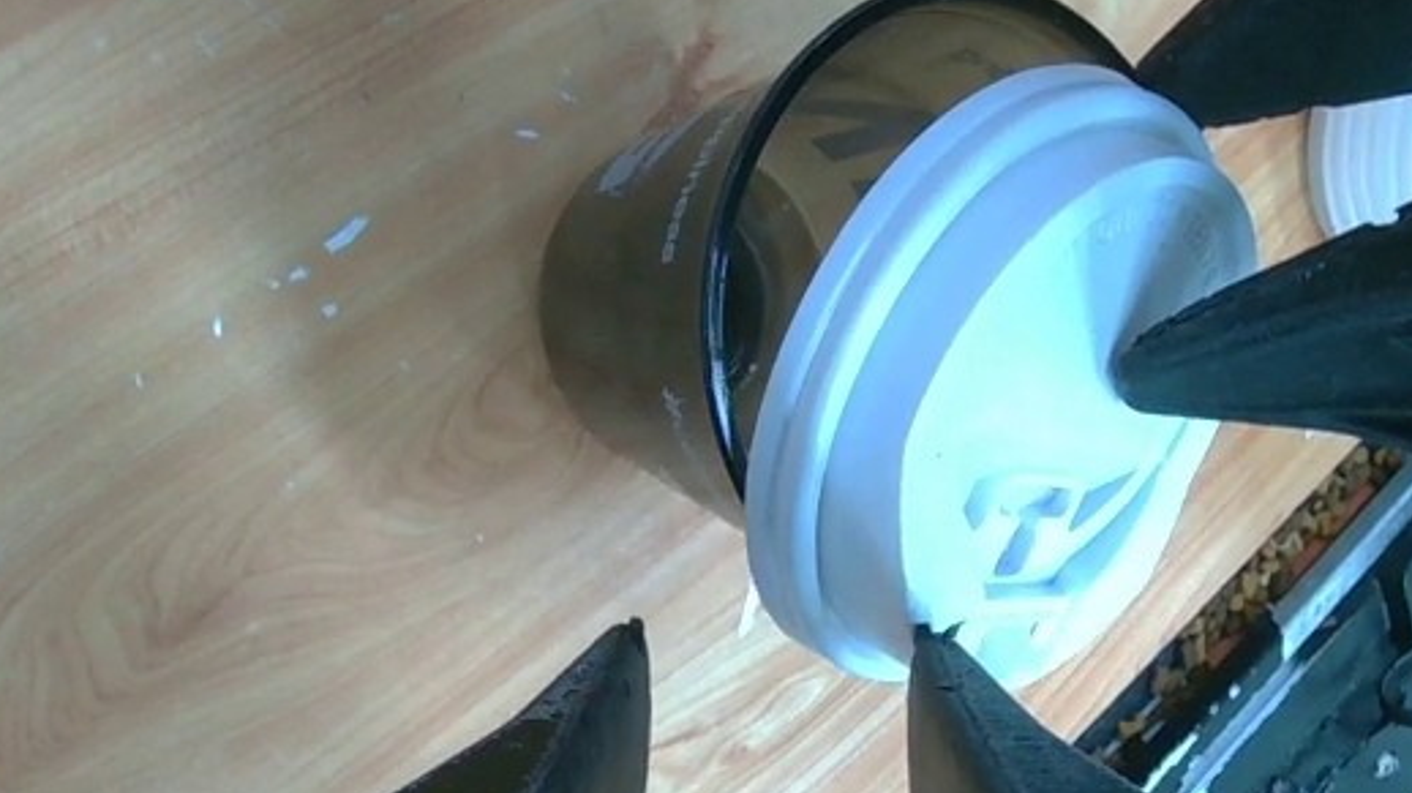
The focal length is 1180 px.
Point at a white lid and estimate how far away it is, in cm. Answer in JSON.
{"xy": [966, 489], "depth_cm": 14.7}
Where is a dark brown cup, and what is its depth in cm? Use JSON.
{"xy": [699, 219], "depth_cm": 15.2}
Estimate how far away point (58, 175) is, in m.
0.179
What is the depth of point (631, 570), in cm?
24.4
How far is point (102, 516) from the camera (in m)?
0.190
